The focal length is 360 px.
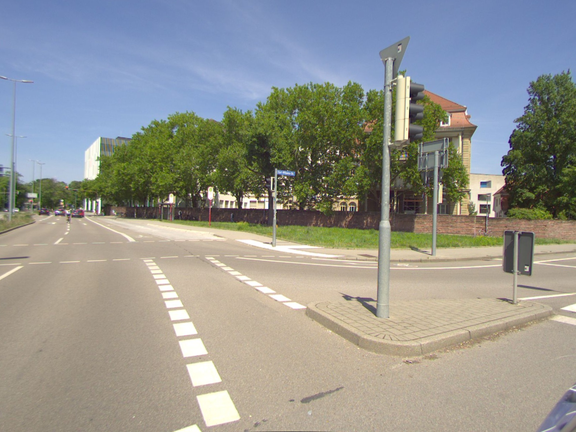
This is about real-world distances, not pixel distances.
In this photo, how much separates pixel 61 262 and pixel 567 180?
54.1 metres

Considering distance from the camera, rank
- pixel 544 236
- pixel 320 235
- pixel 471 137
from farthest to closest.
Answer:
pixel 471 137 > pixel 544 236 > pixel 320 235

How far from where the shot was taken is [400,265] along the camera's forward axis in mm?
12784

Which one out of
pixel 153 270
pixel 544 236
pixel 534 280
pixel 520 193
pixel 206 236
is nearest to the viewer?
pixel 153 270

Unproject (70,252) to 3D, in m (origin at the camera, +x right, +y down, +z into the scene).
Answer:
(-7.53, 1.22, 12.49)

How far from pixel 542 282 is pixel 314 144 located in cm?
3654

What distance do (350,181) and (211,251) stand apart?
3012 centimetres

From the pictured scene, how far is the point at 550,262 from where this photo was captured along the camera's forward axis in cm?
1527

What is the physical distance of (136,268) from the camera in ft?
30.6

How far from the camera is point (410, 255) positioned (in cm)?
1554

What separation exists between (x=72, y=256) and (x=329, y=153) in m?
42.8

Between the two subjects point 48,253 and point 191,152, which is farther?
point 191,152

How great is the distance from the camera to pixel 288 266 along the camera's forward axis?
417 inches

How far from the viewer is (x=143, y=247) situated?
14.2m

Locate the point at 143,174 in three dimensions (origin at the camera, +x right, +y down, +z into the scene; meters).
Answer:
(-26.79, -7.51, 66.51)

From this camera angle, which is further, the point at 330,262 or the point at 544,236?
the point at 544,236

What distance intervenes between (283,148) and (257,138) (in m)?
2.46

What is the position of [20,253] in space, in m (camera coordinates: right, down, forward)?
(-8.85, 1.21, 11.97)

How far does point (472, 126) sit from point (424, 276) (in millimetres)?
50910

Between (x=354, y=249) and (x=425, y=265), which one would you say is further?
(x=354, y=249)

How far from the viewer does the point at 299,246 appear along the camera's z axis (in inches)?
661

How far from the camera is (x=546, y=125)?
157 ft

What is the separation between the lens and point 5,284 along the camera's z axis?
727cm
